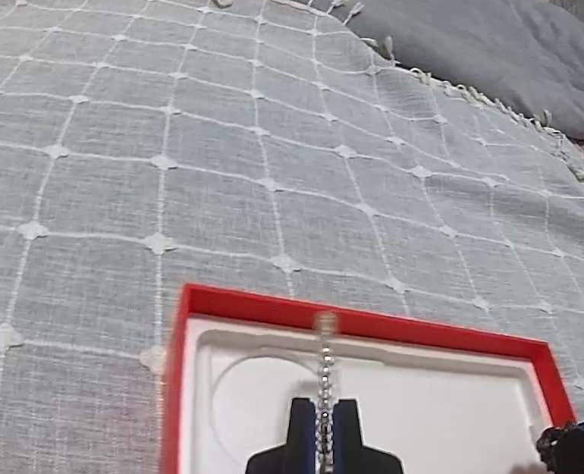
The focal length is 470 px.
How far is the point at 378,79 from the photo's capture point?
52.7 centimetres

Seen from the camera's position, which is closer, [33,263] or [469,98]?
[33,263]

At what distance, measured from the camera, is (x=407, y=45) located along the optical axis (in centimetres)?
62.1

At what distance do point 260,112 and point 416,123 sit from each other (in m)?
0.203

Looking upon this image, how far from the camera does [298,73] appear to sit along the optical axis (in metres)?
0.480

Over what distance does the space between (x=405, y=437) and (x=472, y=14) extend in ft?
3.502

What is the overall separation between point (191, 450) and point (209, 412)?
0.055 feet

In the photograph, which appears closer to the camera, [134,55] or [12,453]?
[12,453]

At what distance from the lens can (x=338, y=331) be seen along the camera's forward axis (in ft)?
0.590

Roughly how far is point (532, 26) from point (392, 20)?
0.618 meters

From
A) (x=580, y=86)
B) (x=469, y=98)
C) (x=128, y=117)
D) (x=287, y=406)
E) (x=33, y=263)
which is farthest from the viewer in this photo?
(x=580, y=86)

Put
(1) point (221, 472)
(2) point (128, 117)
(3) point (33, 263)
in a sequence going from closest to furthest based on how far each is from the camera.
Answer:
(1) point (221, 472), (3) point (33, 263), (2) point (128, 117)

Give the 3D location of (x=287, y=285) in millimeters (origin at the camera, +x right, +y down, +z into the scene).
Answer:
(-3, 26, 252)

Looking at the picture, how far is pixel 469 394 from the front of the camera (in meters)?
0.188

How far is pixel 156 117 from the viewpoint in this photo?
1.075 ft

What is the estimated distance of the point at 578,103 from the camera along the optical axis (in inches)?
30.16

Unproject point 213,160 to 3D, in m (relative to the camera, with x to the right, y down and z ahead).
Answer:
(-0.053, -0.052, 0.310)

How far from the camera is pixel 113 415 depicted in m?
0.169

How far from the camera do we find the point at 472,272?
32.6 centimetres

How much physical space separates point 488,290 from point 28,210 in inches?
12.05

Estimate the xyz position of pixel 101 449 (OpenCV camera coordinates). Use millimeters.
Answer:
(-76, 80, 158)

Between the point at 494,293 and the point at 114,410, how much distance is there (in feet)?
0.874

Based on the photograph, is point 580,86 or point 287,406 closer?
point 287,406
